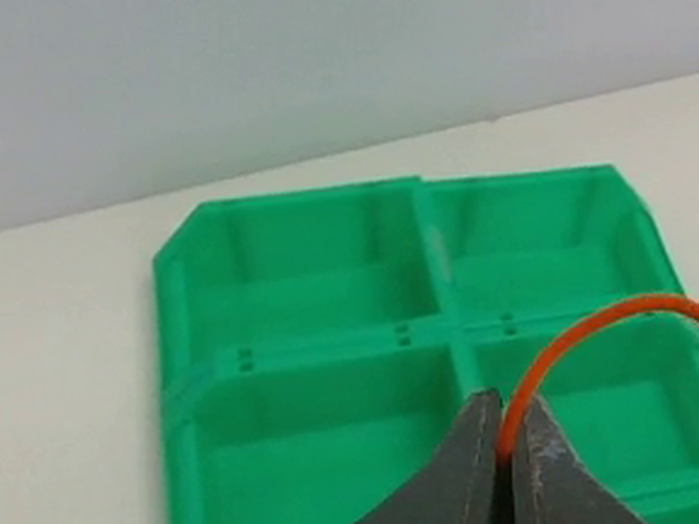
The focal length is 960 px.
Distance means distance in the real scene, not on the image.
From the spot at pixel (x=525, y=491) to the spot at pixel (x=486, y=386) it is 49 cm.
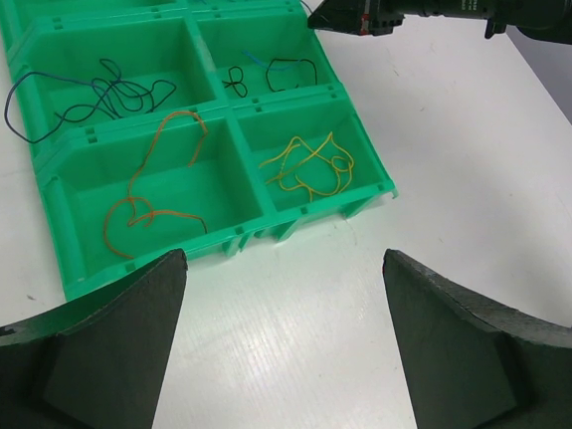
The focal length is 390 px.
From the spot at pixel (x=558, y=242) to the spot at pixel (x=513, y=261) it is 9 cm.
